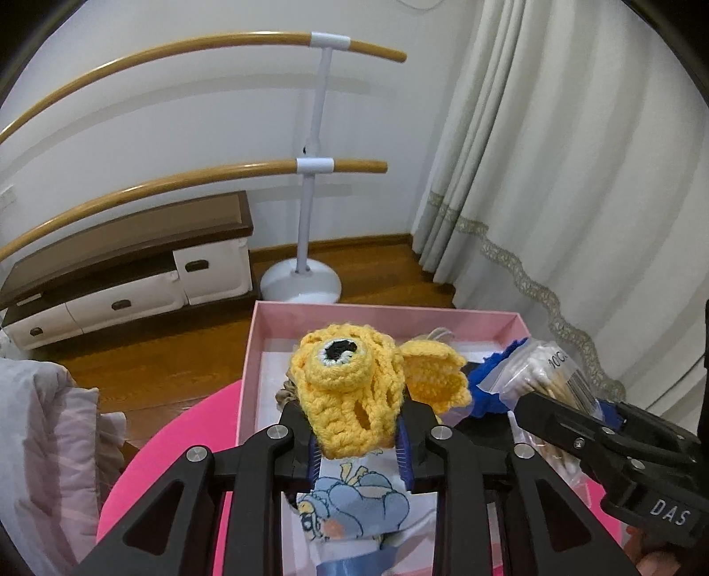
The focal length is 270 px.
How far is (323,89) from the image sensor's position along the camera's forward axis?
0.696 m

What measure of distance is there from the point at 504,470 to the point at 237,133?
3.988ft

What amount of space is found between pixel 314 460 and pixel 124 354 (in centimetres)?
137.7

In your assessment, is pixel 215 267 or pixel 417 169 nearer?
pixel 215 267

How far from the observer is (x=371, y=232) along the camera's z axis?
63.72 inches

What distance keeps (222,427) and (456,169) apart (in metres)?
1.269

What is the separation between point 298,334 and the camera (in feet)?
0.989

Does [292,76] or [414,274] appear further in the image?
[414,274]

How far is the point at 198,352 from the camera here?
1.047 metres

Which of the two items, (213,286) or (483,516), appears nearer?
(483,516)

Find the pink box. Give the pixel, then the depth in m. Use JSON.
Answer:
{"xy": [253, 355], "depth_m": 0.252}

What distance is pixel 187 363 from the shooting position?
39.50 inches

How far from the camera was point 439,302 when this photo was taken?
1.452 m

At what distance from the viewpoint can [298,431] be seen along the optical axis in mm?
84

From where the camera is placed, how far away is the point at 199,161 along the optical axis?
87.9 cm

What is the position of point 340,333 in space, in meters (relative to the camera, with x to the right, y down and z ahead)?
(-0.008, 0.010, 0.107)

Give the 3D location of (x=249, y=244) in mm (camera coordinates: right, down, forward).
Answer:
(-565, -319, 1308)

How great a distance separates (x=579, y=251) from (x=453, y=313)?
2.587 feet
